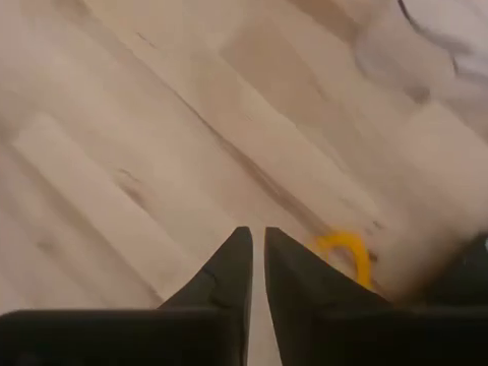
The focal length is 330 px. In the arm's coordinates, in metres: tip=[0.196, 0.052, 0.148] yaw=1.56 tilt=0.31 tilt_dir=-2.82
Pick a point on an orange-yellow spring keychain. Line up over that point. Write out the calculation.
Orange-yellow spring keychain: pixel (343, 239)
Where the gripper would land: (261, 194)
Error right in the image ≈ 0.067 m
Error up in the image ≈ -0.035 m
Image right, in the arm's axes = (cos(yaw), sin(yaw)) = (cos(1.56), sin(1.56)) = (0.011, 1.000)
Image up, in the arm's axes = (-sin(yaw), cos(yaw)) = (-1.000, 0.011)
Move = error right × image right + error up × image up = 0.067 × (0.011, 1.000) + (-0.035) × (-1.000, 0.011) = (0.036, 0.067) m
New position = tip + move = (0.196, 0.052) + (0.036, 0.067) = (0.232, 0.119) m
Distance to move = √(0.036² + 0.067²) = 0.076 m
Already lined up (within 0.02 m)? 0.076 ≥ 0.02, so no
